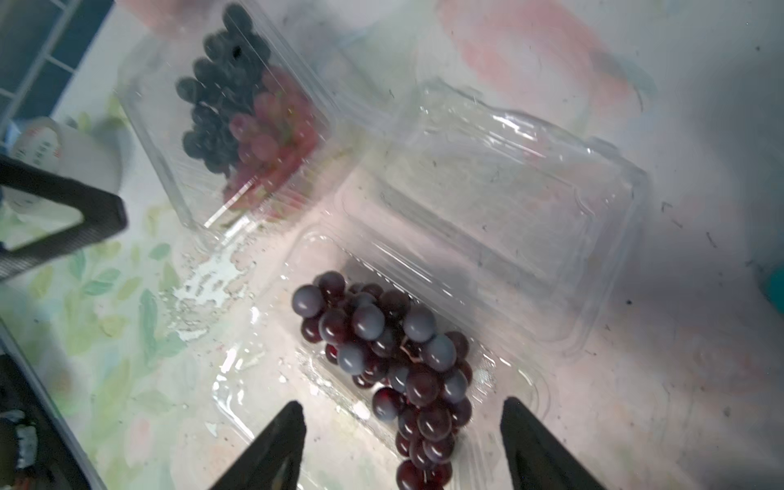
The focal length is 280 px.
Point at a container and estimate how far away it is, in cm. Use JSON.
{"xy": [486, 213], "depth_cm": 20.6}
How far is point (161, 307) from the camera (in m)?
0.26
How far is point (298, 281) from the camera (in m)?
0.23
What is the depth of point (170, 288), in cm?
26.4
